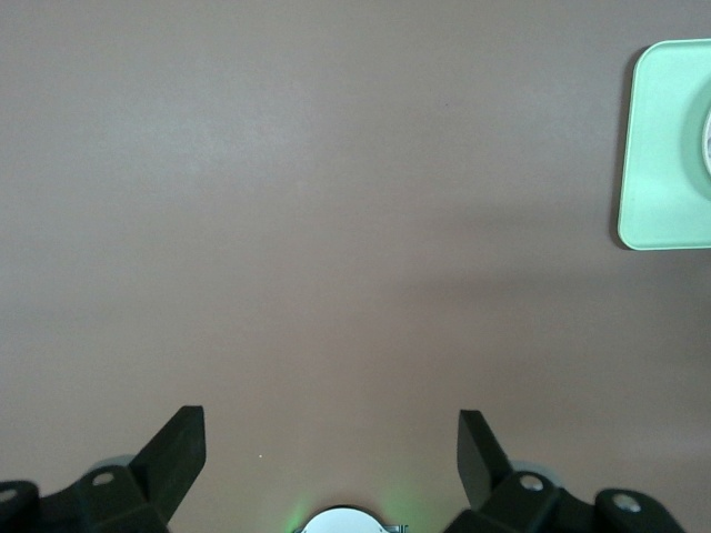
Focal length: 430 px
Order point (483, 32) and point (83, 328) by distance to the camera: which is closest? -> point (483, 32)
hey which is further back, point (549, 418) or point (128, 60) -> point (549, 418)
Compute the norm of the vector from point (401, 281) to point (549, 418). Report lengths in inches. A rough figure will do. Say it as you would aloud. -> thirteen inches
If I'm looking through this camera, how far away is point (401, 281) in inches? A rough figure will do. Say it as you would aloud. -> twenty-four inches
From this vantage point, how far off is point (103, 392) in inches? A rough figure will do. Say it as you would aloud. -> twenty-six inches
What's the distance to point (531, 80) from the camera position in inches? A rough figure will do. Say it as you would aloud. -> twenty-two inches
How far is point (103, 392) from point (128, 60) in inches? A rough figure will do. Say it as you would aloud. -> nineteen inches
